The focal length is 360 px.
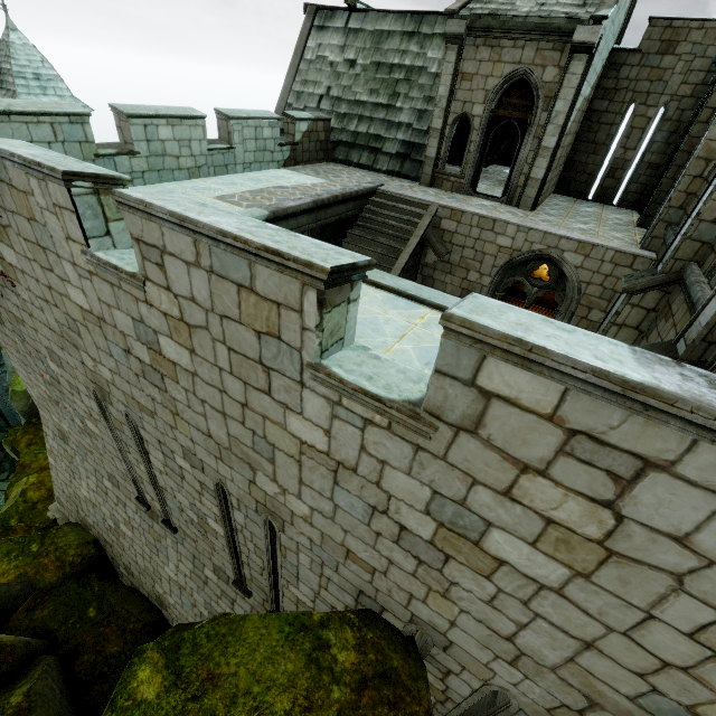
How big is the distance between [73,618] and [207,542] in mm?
6516

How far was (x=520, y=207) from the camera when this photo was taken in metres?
12.5

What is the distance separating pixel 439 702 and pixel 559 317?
34.9 ft

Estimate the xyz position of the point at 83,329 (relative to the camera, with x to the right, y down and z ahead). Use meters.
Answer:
(-4.06, -0.42, 5.30)

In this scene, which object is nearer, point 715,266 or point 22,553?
point 715,266

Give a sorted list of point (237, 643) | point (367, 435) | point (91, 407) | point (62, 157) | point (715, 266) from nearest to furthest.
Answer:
1. point (367, 435)
2. point (237, 643)
3. point (62, 157)
4. point (715, 266)
5. point (91, 407)

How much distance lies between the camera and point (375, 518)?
3.47 metres

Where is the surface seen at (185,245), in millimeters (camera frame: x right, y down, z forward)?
(-1473, -958, 3051)

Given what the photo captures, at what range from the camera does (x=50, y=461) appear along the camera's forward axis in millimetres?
11367

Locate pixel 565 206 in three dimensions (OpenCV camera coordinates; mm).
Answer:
(8021, -5859, 13836)

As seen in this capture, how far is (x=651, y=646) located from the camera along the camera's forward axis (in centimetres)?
238

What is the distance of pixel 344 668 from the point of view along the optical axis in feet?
11.7

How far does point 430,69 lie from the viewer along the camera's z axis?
1443 cm

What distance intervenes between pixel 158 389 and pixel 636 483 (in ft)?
16.9

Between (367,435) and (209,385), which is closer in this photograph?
(367,435)

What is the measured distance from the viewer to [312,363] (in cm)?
288

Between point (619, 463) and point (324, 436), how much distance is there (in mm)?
2181

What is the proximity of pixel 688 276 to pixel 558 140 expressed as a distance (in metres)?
7.32

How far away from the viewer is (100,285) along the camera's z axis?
431 cm

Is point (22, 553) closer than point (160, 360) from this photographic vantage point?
No

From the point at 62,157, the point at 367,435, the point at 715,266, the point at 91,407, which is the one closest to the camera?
the point at 367,435

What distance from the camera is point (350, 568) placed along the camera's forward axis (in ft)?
14.1

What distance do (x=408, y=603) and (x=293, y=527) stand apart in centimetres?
163
